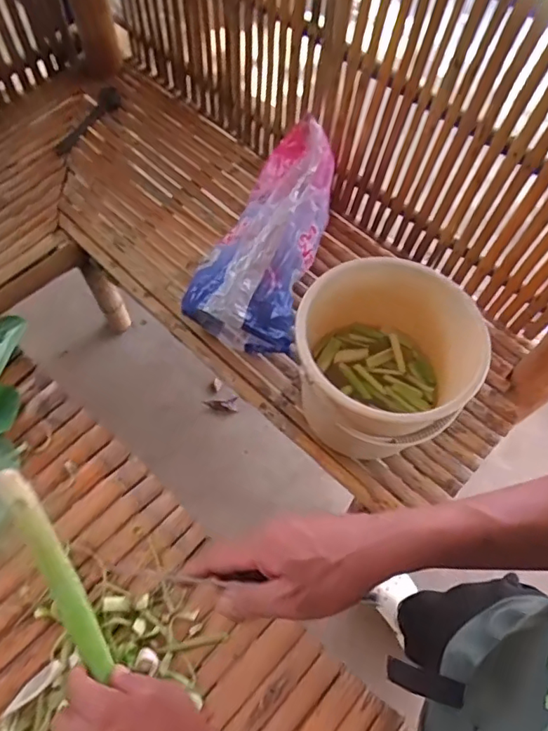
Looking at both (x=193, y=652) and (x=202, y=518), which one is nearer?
(x=193, y=652)

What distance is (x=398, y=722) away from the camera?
57.5 centimetres

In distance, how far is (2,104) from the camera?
146.1 centimetres

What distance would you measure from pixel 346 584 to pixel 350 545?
0.03 metres

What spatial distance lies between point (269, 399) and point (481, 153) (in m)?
0.62

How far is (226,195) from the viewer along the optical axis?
138.0 cm

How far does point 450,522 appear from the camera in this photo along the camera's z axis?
36.6 centimetres

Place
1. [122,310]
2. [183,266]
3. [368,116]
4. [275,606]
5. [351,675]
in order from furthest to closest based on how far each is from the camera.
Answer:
[122,310] > [183,266] > [368,116] > [351,675] > [275,606]

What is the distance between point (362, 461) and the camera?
1.06 m

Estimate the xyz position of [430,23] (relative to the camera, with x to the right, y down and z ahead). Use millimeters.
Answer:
(267, -583, 934)

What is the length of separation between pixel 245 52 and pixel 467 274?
724 millimetres

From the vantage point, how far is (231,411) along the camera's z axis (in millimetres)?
1544

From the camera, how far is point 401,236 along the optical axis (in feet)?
4.24

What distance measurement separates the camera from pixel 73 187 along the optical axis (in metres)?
1.35

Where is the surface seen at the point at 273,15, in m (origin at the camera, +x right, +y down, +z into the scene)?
(-0.002, -0.718, 1.124)

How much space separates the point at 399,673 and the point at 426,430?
431 mm

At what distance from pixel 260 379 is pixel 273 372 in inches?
1.27

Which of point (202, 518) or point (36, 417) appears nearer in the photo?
point (36, 417)

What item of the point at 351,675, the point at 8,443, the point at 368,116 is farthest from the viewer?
the point at 368,116

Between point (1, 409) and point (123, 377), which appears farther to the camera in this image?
point (123, 377)

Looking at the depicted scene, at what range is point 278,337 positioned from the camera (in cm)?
105.9

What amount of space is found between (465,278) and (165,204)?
74.8 centimetres

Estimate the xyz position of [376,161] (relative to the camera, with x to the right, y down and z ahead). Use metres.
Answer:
(0.227, -0.451, 1.204)
